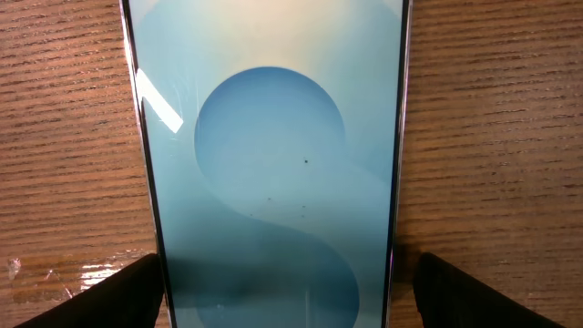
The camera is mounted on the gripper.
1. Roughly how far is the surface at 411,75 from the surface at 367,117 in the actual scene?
Best guess: 19 mm.
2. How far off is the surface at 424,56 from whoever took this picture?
Roughly 82 mm from the viewpoint.
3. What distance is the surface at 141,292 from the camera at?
That's 81 mm.
